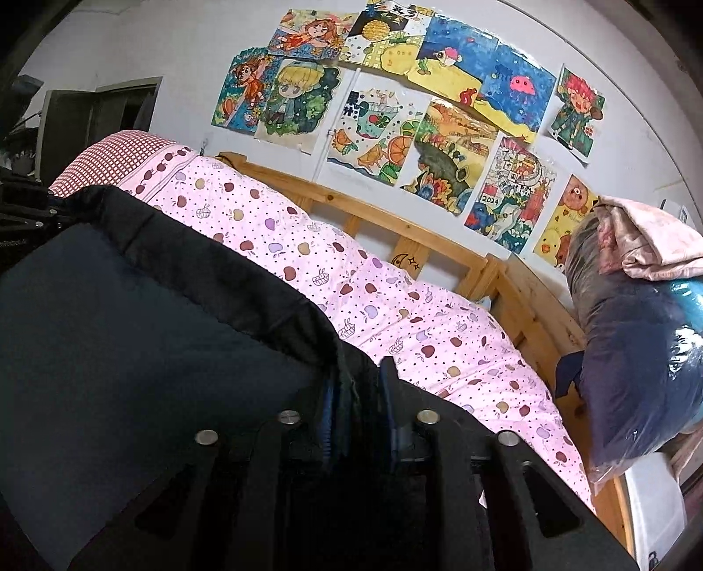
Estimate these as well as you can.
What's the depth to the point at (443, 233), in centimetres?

Roughly 91.3 centimetres from the viewpoint.

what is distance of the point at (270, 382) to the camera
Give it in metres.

Depth: 0.136 metres.

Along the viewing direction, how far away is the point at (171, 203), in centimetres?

Somewhere near 31.1 centimetres.

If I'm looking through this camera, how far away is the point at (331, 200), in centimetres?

87.4 centimetres or so.

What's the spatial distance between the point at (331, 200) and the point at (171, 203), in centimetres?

It's about 62.4 centimetres.

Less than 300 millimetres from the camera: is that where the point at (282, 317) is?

Yes

